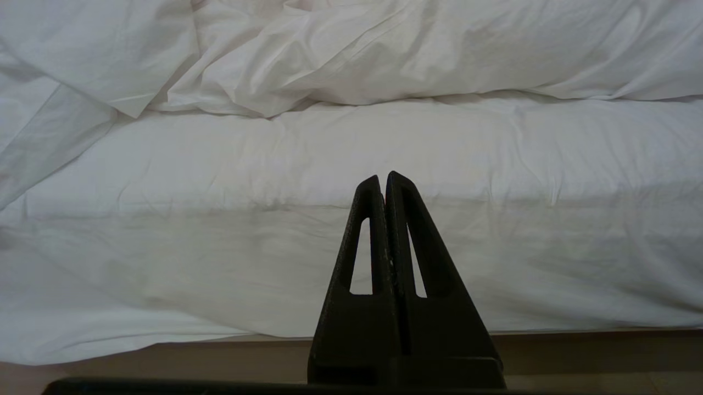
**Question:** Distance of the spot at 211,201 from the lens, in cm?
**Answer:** 40.4 centimeters

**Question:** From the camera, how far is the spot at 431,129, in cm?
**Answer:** 44.5 centimeters

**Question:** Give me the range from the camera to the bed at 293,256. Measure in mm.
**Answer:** 439 millimeters

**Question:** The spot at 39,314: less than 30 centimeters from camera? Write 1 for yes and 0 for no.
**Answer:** 0

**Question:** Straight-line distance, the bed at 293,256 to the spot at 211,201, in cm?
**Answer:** 11.6 centimeters

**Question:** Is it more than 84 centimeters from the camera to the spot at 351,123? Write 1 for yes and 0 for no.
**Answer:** 0

